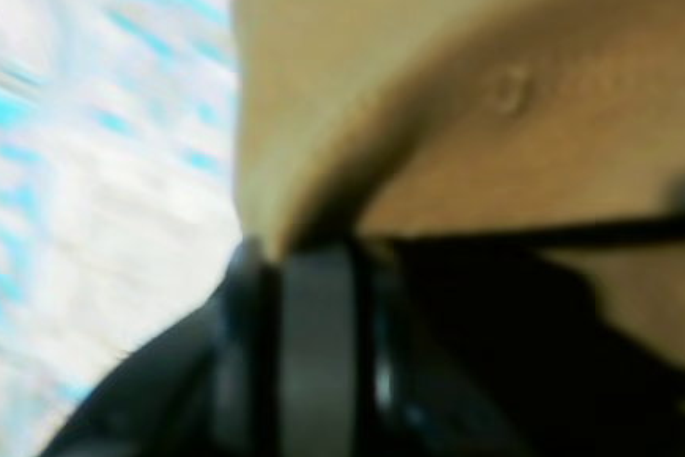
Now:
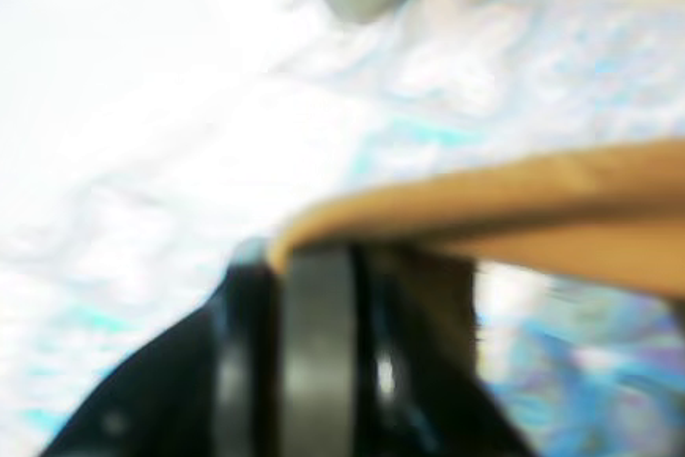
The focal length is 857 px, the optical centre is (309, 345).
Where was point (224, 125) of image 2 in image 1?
out of view
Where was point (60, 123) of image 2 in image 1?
out of view
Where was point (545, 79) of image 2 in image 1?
out of view
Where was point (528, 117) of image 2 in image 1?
out of view
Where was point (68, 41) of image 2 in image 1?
out of view
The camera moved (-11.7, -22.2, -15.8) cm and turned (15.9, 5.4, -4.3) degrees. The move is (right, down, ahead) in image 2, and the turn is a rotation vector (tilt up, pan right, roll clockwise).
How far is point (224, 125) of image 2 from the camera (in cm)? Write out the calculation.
Same point in image 1: out of view, so can't triangulate
Depth by eye ~ 54.8 cm
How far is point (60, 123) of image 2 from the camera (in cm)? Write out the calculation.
Same point in image 1: out of view, so can't triangulate
Depth by eye ~ 60.5 cm
